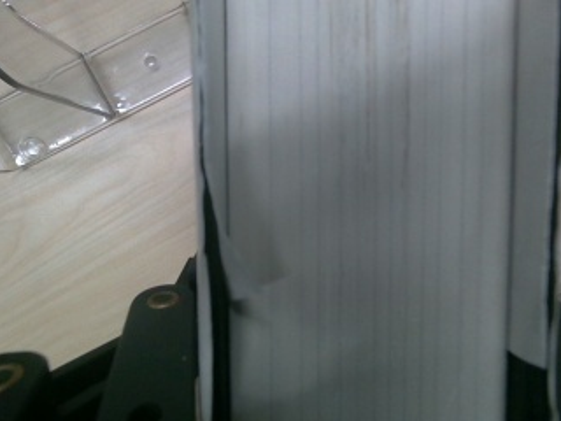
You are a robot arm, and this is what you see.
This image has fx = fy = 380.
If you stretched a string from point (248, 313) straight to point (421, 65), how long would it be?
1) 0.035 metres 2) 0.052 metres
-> 2
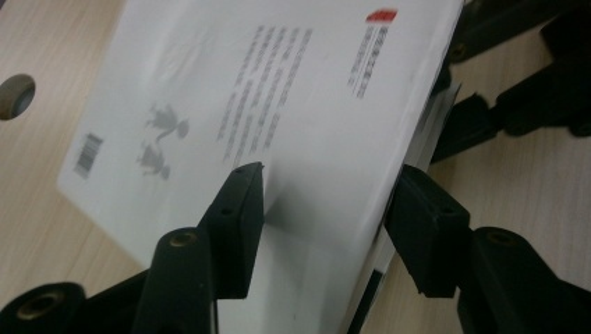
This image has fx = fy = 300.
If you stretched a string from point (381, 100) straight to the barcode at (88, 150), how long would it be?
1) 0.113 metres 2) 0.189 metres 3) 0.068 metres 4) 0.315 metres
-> 2
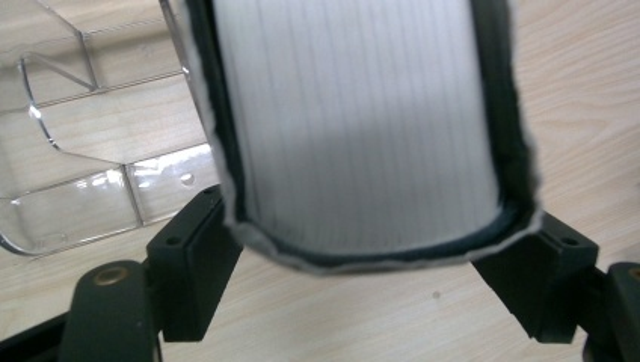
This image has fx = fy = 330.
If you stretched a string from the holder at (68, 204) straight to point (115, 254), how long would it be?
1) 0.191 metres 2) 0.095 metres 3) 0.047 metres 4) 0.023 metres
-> 3
